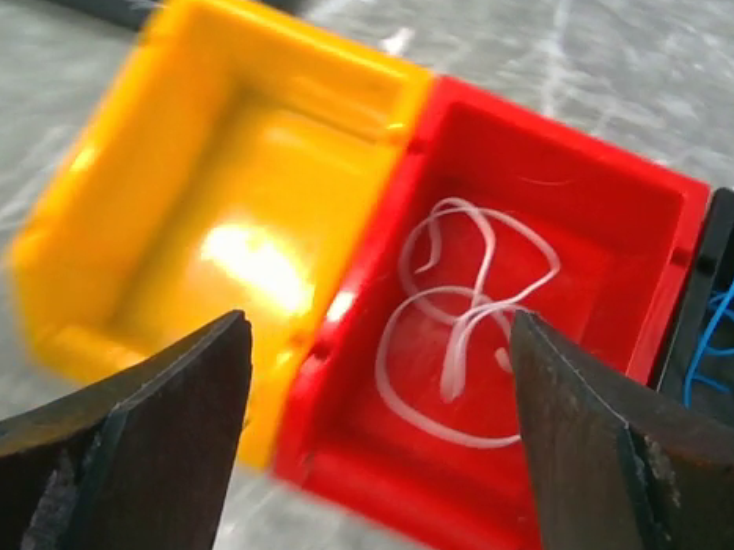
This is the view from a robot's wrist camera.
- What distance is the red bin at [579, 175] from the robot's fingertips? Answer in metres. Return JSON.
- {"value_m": 0.148}
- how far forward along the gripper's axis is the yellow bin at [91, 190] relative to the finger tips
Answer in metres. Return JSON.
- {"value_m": 0.097}
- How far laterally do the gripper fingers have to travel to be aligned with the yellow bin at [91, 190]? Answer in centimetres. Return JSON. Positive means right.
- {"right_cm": -12.2}
